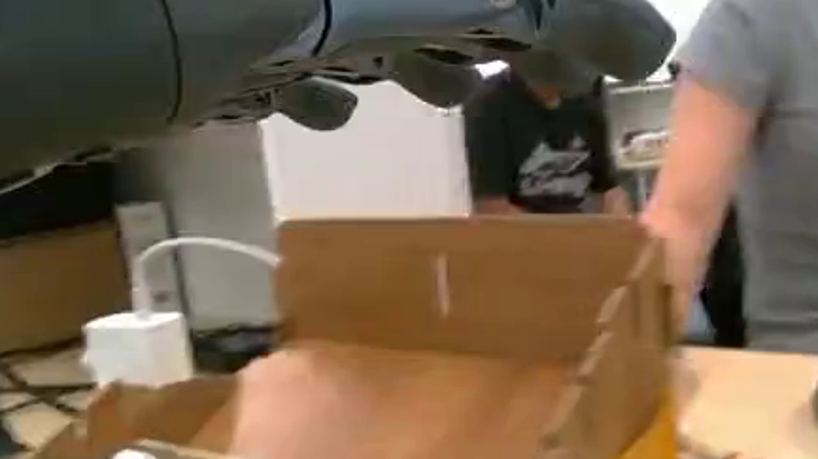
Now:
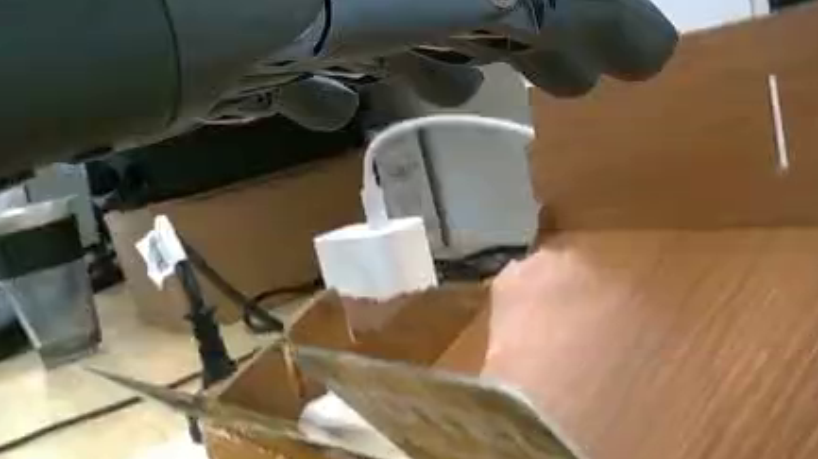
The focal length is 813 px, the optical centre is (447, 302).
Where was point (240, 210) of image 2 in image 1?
out of view
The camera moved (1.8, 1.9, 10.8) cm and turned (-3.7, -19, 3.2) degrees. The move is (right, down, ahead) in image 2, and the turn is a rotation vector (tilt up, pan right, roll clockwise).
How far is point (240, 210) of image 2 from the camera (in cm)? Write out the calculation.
In image 1: out of view, so can't triangulate
Estimated depth ≈ 72.2 cm
